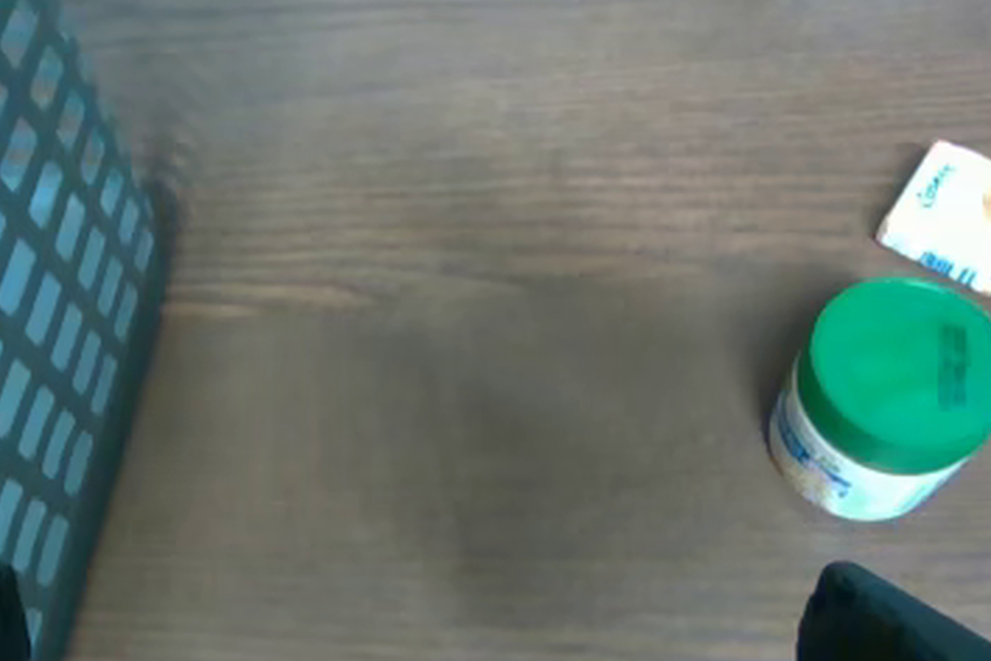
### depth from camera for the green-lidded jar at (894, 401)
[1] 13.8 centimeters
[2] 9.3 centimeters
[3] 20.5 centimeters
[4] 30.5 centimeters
4

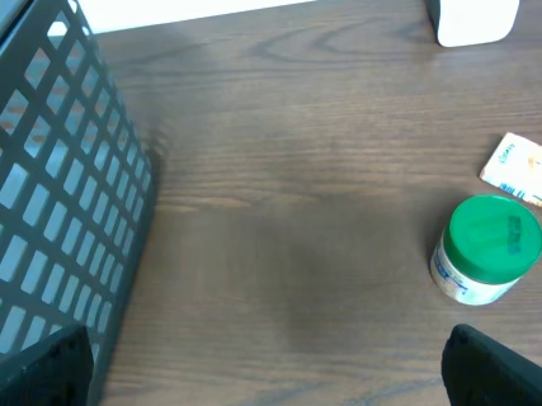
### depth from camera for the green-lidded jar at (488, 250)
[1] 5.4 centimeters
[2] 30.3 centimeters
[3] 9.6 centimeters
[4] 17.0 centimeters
2

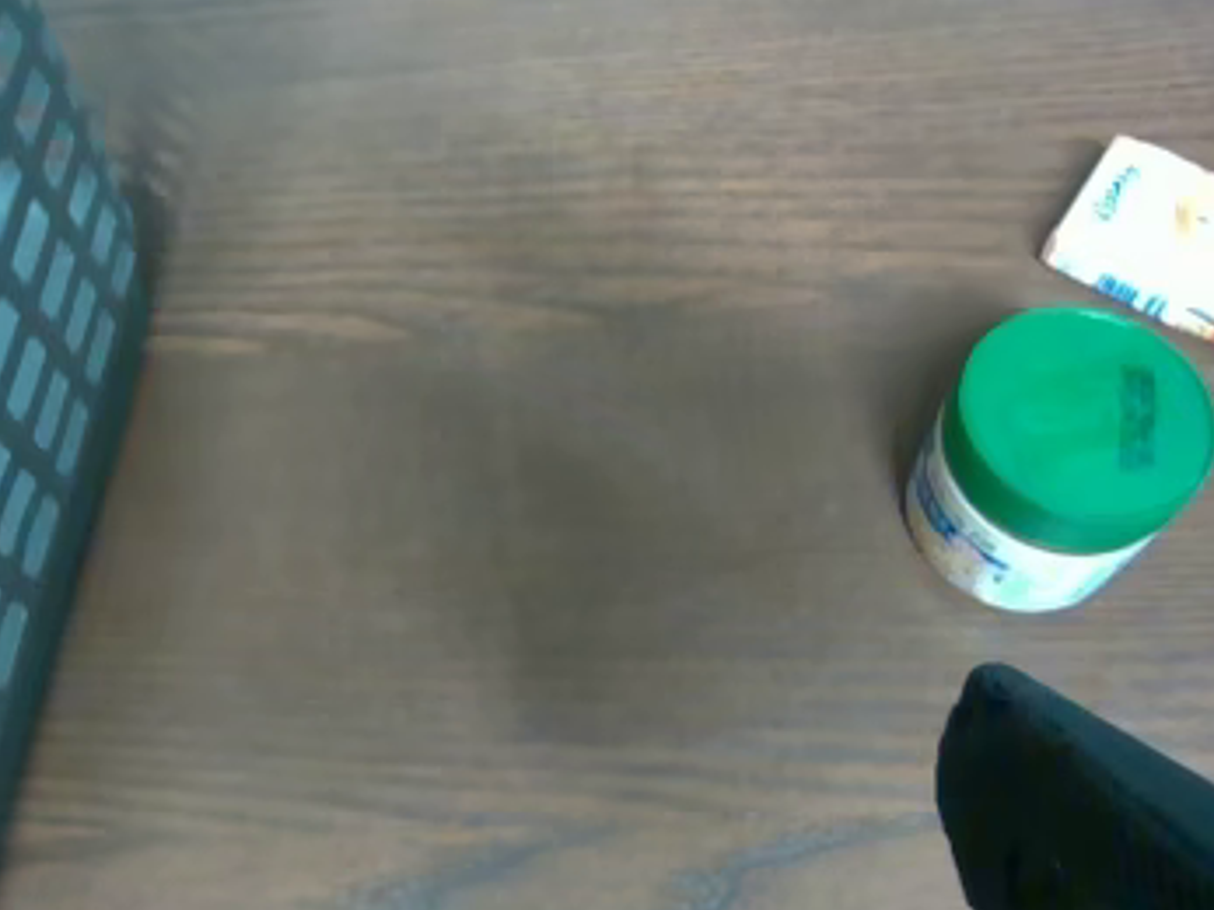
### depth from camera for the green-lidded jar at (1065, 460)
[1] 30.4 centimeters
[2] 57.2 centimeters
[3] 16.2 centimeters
1

